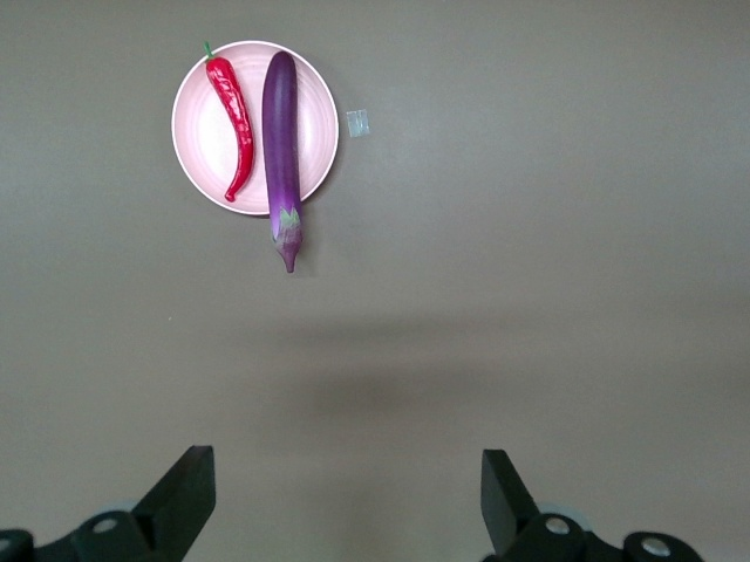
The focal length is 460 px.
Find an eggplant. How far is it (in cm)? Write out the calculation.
Pixel: (279, 87)
Edges: (277, 53), (284, 263)
Apparent size = √((284 - 277)² + (263 - 53)²) = 210 px
Physical size ≈ 23.9 cm
Depth = focal length · physical size / apparent size = 460 · 23.9 / 210 = 52.4 cm
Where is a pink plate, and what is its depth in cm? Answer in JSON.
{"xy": [204, 137], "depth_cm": 55.4}
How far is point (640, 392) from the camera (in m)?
0.590
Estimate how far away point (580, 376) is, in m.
0.589
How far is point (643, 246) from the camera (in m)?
0.562
